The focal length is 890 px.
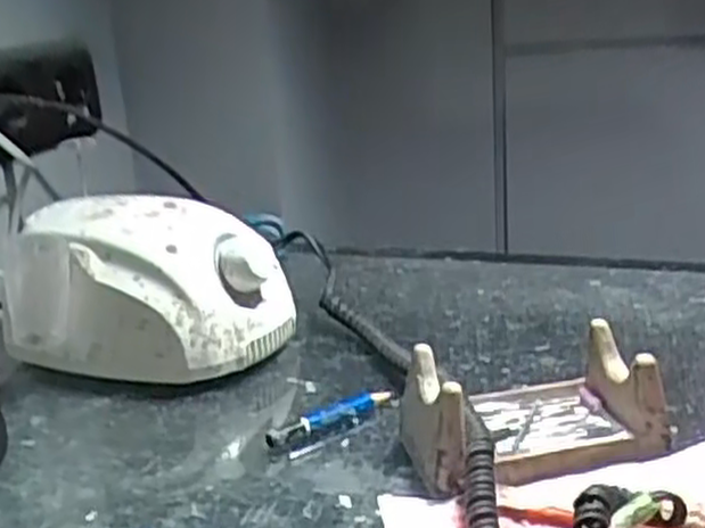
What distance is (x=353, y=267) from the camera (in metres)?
0.639

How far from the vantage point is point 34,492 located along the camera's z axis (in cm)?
36.9

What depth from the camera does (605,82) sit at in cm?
86.0

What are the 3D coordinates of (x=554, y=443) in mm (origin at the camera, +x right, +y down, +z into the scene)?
(81, 72, 357)

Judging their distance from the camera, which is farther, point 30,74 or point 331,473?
point 30,74

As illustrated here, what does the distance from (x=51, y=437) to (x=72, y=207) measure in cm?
13.2

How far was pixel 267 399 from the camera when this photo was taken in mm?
467

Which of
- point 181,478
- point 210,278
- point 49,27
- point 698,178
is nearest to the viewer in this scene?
point 181,478

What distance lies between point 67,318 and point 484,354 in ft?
0.710

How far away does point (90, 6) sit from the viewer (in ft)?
2.438

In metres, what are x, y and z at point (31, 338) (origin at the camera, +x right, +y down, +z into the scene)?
(-0.160, 0.037, 0.445)

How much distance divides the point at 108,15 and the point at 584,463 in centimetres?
58.8

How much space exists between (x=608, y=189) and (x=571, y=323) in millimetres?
537

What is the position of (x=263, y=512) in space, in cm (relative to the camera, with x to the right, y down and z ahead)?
(-3.4, 9.6, 34.2)

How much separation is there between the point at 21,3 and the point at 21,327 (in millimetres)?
428

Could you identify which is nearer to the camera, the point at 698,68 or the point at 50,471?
the point at 50,471

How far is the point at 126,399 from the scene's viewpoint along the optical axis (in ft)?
1.459

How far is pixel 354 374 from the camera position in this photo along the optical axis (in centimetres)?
45.7

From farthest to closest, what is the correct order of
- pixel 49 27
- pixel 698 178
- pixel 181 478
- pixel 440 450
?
pixel 698 178, pixel 49 27, pixel 181 478, pixel 440 450

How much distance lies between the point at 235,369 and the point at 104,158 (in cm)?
30.5

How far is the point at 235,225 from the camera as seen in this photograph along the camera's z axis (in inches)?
19.31

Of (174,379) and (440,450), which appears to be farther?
(174,379)

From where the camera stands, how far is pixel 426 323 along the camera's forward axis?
52.3cm
